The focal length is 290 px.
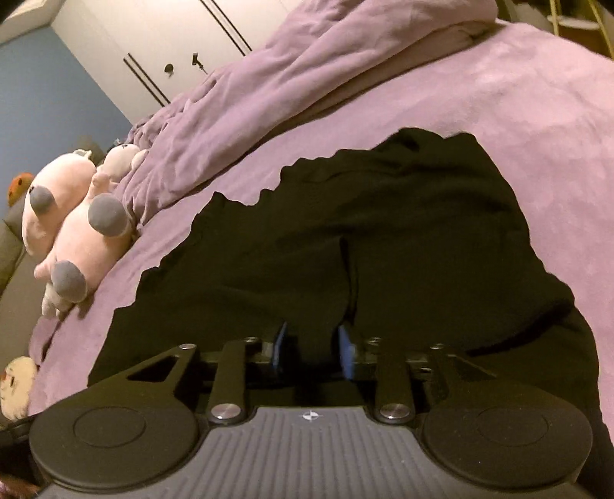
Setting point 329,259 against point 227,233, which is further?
point 227,233

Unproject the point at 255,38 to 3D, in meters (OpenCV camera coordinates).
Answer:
(-0.375, -1.516, 1.497)

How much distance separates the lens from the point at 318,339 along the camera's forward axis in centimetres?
13.8

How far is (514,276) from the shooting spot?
0.099 m

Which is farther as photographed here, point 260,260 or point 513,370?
point 260,260

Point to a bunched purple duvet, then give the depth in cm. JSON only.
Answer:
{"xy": [250, 114], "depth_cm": 46.0}

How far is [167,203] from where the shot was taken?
0.583 m

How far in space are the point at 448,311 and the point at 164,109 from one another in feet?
3.651

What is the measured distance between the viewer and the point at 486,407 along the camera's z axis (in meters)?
0.051

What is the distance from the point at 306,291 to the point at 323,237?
51 mm

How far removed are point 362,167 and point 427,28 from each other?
341mm

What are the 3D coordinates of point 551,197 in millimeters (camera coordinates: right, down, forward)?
(151, -39, 129)

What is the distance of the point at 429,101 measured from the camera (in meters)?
0.262

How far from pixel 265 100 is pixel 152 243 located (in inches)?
13.28

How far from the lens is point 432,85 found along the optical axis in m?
0.293

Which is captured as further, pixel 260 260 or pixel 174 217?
pixel 174 217

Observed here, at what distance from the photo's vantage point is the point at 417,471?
0.125 ft

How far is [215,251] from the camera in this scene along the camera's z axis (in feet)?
0.942
